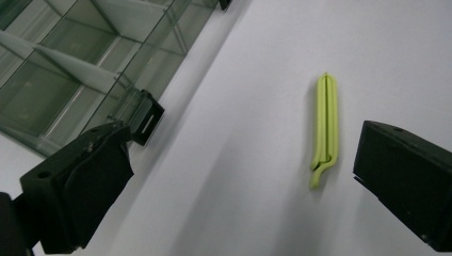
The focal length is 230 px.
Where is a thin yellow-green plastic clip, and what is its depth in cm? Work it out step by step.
Pixel: (326, 124)
Opposite edges: (315, 130), (337, 132)
Size in the image = √((337 - 315)² + (132 - 130)²) = 22 px
Physical size ≈ 1.2 cm
Depth = focal length × physical size / size in the image = 230 × 1.2 / 22 = 12.5 cm
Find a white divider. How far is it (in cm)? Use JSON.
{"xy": [133, 16], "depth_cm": 15.1}
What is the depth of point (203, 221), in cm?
12.6
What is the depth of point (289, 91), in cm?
14.9
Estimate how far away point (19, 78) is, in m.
0.131
